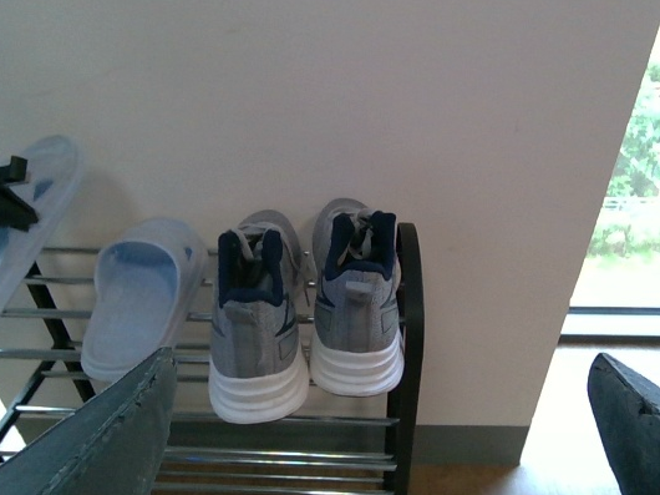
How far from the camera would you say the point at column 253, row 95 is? roughly 53.9 cm
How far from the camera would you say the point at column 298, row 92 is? roughly 53.5 cm
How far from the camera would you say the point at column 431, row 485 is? roughly 90.5 cm
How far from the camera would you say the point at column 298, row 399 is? roughly 43.0 cm
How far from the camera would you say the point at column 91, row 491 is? roughly 7.1 cm
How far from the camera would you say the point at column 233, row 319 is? roughly 40.1 cm
